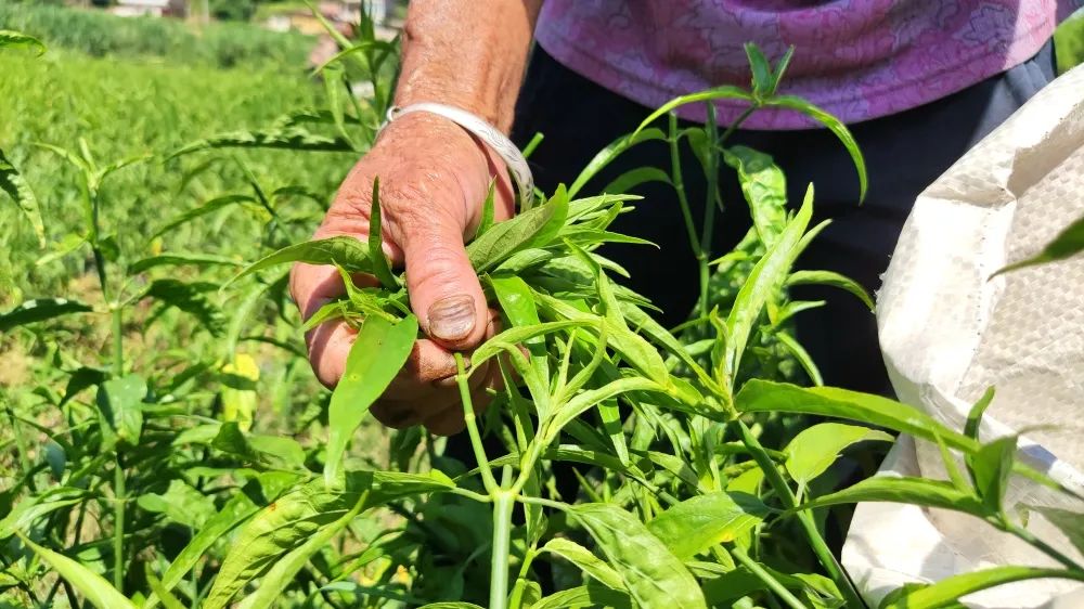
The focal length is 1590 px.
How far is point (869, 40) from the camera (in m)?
0.97
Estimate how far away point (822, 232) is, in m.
1.03
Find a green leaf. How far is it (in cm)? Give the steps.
Position in the image: (847, 409)
Edges: (738, 391), (977, 443)
Size in the image = √((977 − 738)² + (443 − 391)²) = 245 px
Real size ≈ 8.3 cm
Depth = focal length × real size / size in the image = 1590 × 8.3 / 245 = 53.9 cm
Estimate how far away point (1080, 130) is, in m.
0.68
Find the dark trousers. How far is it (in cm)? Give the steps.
Position in the image: (803, 164)
Edges: (534, 177), (1037, 90)
Size in the image = √((1037 − 534)² + (177 − 90)²) = 510 px
Real size ≈ 33.0 cm
Depth = focal length × real size / size in the image = 1590 × 33.0 / 510 = 102.9 cm
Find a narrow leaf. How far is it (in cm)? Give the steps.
Position in the image: (365, 380)
Edges: (324, 478), (409, 315)
Size in the image = √((409 − 324)² + (478 − 315)²) = 184 px
Real size ≈ 6.8 cm
Depth = focal length × real size / size in the image = 1590 × 6.8 / 184 = 58.8 cm
